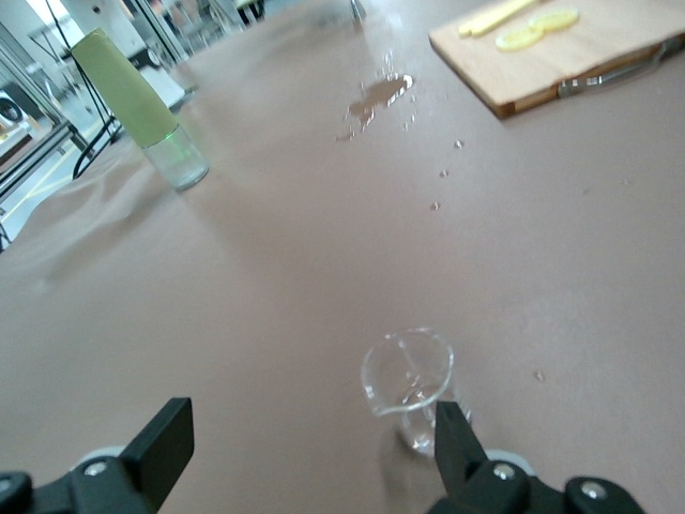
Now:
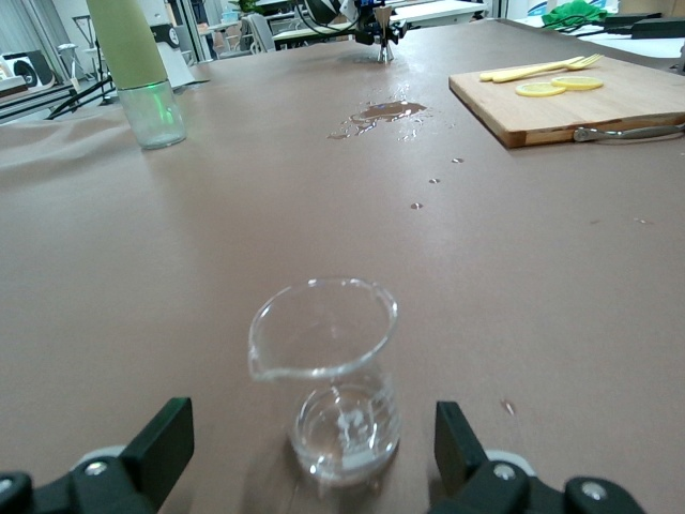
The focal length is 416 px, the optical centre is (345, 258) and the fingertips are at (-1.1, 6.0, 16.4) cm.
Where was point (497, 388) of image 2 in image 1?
[529, 363]
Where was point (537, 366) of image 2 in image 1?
[556, 340]
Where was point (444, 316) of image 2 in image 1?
[478, 311]
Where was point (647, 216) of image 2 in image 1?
[630, 176]
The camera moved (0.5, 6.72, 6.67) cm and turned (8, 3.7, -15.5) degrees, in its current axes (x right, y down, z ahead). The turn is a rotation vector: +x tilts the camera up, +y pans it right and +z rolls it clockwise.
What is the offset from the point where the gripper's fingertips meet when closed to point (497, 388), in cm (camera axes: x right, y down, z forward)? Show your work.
Same point in image 1: (529, 363)
Lens distortion: small
With the camera's turn undone = (529, 363) rotated by (-8, -3.7, 15.5) degrees = (464, 468)
Disparity in y = 468 - 388 = 80 px
Pixels from centre = 468 - 258 = 210 px
Depth = (focal length · move down - pixels from centre · move ahead) / disparity = (416 · 6.72 - 210 · 6.67) / 80 = (2795.52 - 1400.7) / 80 = 1394.82 / 80 = 17.4 cm
Right of the camera = (x - centre x) · depth / focal length = (497 - 345) · 17.4 / 416 = 6.4 cm
Down from the camera = (y - centre y) · depth / focal length = (388 - 258) · 17.4 / 416 = 5.4 cm
Offset = (right, down, depth) - fingertips = (6.4, 5.4, 17.4) - (-1.1, 6.0, 16.4) = (7.5, -0.6, 1.0) cm
Would closing now pinch that exact spot? no
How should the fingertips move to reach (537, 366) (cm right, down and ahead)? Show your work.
Same point in image 1: (556, 340)
Lens distortion: small
With the camera's turn undone = (556, 340) rotated by (-8, -3.7, 15.5) degrees = (495, 450)
Disparity in y = 450 - 366 = 84 px
Pixels from centre = 450 - 258 = 192 px
Depth = (focal length · move down - pixels from centre · move ahead) / disparity = (416 · 6.72 - 192 · 6.67) / 84 = (2795.52 - 1280.64) / 84 = 1514.88 / 84 = 18.0 cm
Right of the camera = (x - centre x) · depth / focal length = (537 - 345) · 18.0 / 416 = 8.3 cm
Down from the camera = (y - centre y) · depth / focal length = (366 - 258) · 18.0 / 416 = 4.7 cm
Offset = (right, down, depth) - fingertips = (8.3, 4.7, 18.0) - (-1.1, 6.0, 16.4) = (9.4, -1.3, 1.6) cm
Would closing now pinch that exact spot? no
